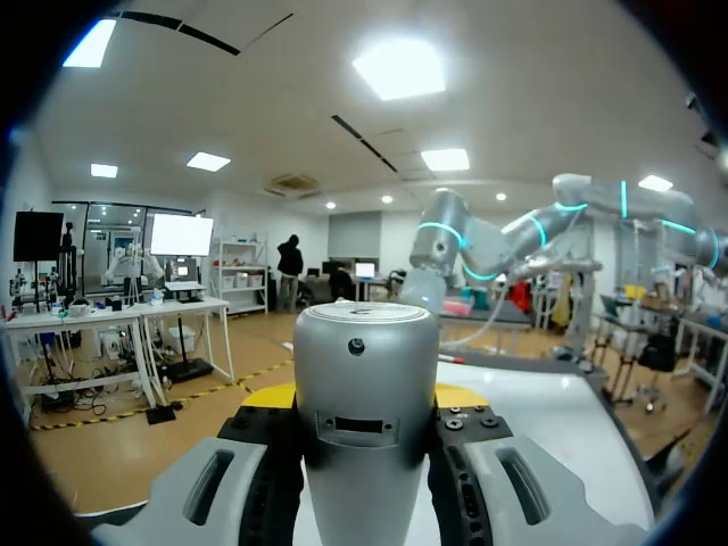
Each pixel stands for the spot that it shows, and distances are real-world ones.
Input: What distance is there between point <245, 342> and point <221, 279>? Roughly is fine. Say it as you would aloud.
Output: five feet
Input: which is nearer, point <474, 165> or point <317, 175>
Output: point <474, 165>
Input: Find the depth of point <245, 342>. Roughly is fine. Say it as you would aloud.
Output: nine feet
Input: What's the range from the camera to point <259, 332>? Roughly is fine. Say it as you would aloud.
Output: eleven feet
Input: What's the camera's distance to point <264, 324>? Roughly is fine. Say it as you would aloud.
Output: thirteen feet
Input: Point <221, 279> — depth? Roughly is fine. Say it as you would aloud.
Output: twelve feet
